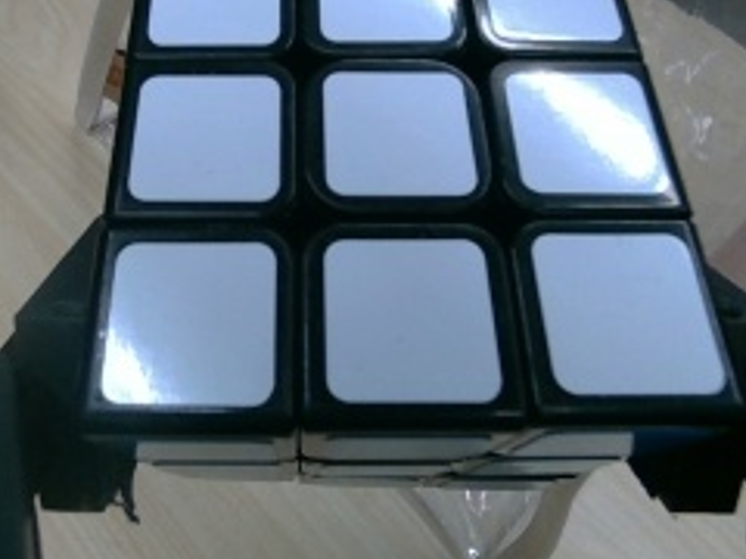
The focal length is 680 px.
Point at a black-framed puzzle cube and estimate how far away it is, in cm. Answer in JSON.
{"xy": [402, 302], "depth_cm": 6.7}
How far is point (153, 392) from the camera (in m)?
0.063
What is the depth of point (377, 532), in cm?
22.6
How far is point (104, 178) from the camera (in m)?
0.293
